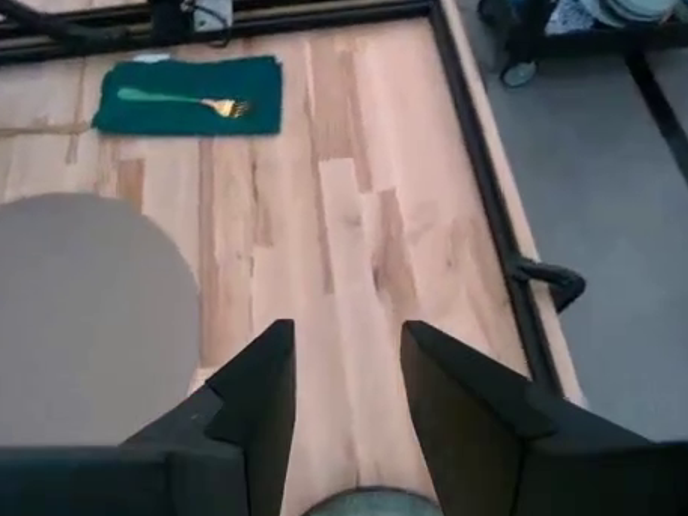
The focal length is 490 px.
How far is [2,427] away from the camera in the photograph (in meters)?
0.467

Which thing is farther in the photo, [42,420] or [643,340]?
[643,340]

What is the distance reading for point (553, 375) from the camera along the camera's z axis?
1.630ft

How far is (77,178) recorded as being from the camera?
0.593m

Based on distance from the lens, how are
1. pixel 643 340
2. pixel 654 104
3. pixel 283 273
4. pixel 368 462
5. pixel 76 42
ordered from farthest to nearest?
1. pixel 654 104
2. pixel 643 340
3. pixel 76 42
4. pixel 283 273
5. pixel 368 462

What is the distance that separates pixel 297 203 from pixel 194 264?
0.139 m

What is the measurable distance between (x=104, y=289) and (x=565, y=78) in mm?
1728

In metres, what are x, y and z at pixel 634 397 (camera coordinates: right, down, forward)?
(0.741, 0.359, 1.304)

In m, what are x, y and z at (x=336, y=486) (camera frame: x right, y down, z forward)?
(-0.008, 0.215, 0.459)

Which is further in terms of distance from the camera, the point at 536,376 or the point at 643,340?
the point at 643,340

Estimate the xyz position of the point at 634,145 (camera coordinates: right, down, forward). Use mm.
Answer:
(931, -364, 1640)

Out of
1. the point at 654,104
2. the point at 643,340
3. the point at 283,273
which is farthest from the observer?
the point at 654,104

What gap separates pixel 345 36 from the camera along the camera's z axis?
2.299ft

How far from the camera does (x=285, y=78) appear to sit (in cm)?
66.6

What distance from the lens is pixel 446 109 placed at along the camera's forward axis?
64.8cm

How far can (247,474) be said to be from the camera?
2.20 inches

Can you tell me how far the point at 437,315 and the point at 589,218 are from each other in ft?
3.901

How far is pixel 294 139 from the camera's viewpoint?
2.049 ft

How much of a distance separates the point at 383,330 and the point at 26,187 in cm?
47.6

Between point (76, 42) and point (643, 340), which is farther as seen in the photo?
point (643, 340)

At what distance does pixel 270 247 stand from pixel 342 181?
0.122m

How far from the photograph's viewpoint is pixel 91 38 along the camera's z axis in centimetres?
67.0

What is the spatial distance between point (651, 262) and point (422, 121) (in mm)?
1153
